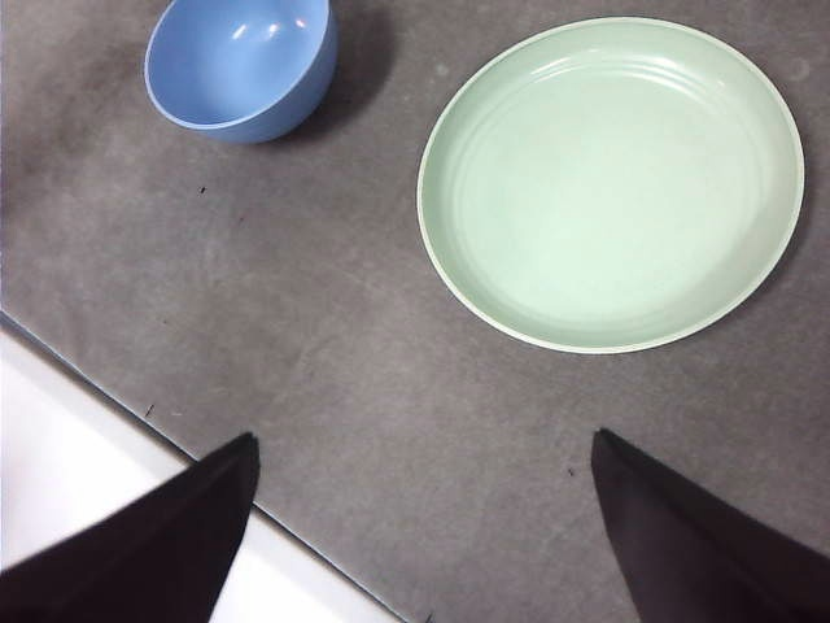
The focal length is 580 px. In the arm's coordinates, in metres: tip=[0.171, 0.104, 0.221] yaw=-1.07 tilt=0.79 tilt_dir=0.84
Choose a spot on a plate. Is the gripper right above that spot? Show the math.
Plate: pixel (610, 182)
Going straight down, the gripper lands at: (545, 500)
Gap right in the picture ≈ 0.047 m
Gap up in the picture ≈ 0.176 m
Picture right, in the arm's axes = (cos(yaw), sin(yaw)) = (cos(-1.07), sin(-1.07)) = (0.480, -0.877)
Picture up, in the arm's axes = (-sin(yaw), cos(yaw)) = (0.877, 0.480)
Move = gap right * picture right + gap up * picture up = 0.047 * (0.480, -0.877) + 0.176 * (0.877, 0.480) = (0.177, 0.043) m
New position = tip + move = (0.171, 0.104) + (0.177, 0.043) = (0.348, 0.147) m
Length of the move = sqrt(0.177^2 + 0.043^2) = 0.182 m
Lined up (within 0.02 m)? 0.182 >= 0.02, so no
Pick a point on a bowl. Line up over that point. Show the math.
Bowl: pixel (241, 65)
Going straight down, the gripper lands at: (545, 500)
Gap right in the picture ≈ -0.203 m
Gap up in the picture ≈ 0.307 m
Picture right, in the arm's axes = (cos(yaw), sin(yaw)) = (cos(-1.07), sin(-1.07)) = (0.480, -0.877)
Picture up, in the arm's axes = (-sin(yaw), cos(yaw)) = (0.877, 0.480)
Move = gap right * picture right + gap up * picture up = -0.203 * (0.480, -0.877) + 0.307 * (0.877, 0.480) = (0.172, 0.325) m
New position = tip + move = (0.171, 0.104) + (0.172, 0.325) = (0.343, 0.429) m
Length of the move = sqrt(0.172^2 + 0.325^2) = 0.368 m
Lined up to begin with (within 0.02 m)? 0.368 >= 0.02, so no
